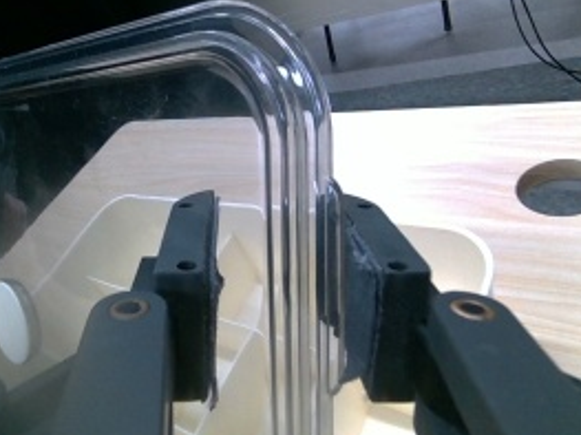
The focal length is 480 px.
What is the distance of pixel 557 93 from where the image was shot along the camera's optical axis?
4.282ft

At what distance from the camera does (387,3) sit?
147.9 cm

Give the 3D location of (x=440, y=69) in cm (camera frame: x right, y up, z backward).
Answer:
(46.9, 47.1, -157.7)

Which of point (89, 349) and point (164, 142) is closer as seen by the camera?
point (89, 349)

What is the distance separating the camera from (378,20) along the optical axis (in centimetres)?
195.4

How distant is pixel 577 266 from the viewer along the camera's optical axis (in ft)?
0.936

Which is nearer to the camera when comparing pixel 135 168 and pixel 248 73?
pixel 248 73

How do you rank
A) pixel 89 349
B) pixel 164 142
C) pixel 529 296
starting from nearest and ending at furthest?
pixel 89 349
pixel 164 142
pixel 529 296

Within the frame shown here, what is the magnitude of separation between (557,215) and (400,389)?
27.5 cm

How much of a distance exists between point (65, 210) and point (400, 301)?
0.171 m

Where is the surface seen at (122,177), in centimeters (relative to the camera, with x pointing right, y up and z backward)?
(-6.6, 1.6, -18.2)

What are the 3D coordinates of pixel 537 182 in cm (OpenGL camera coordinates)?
(16.4, 2.4, -34.4)

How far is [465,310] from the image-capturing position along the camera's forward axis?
7.6 cm

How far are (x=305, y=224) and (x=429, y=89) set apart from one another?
5.075 feet

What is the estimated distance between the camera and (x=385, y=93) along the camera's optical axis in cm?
161.0

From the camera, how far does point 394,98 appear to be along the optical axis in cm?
158.1

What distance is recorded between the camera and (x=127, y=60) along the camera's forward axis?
0.469 ft

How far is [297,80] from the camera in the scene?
99mm

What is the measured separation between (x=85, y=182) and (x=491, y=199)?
26.2cm

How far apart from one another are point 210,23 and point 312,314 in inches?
2.78

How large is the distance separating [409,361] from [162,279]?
0.137ft

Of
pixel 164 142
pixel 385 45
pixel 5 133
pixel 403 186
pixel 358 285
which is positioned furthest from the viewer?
pixel 385 45

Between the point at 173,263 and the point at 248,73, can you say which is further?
the point at 248,73
